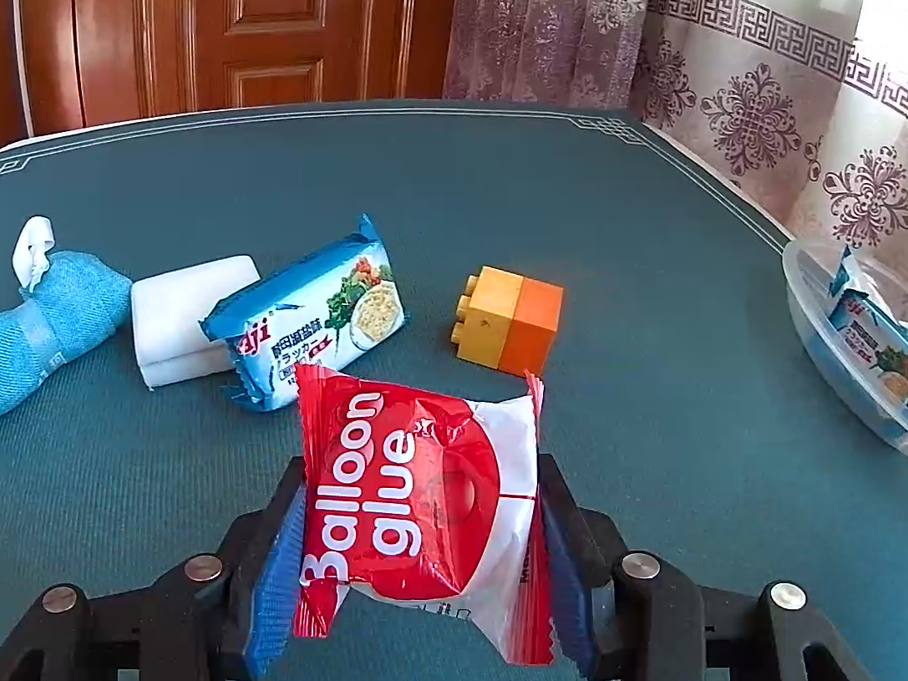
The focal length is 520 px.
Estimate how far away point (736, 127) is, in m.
0.497
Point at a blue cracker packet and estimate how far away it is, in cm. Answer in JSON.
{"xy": [315, 323], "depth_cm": 18.9}
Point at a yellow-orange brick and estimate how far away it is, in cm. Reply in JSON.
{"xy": [511, 319], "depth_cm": 20.8}
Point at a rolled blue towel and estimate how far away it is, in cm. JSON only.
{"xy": [22, 340], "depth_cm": 16.5}
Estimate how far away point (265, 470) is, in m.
0.177
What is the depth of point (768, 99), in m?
0.466
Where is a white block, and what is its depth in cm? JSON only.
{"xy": [181, 315], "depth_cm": 19.0}
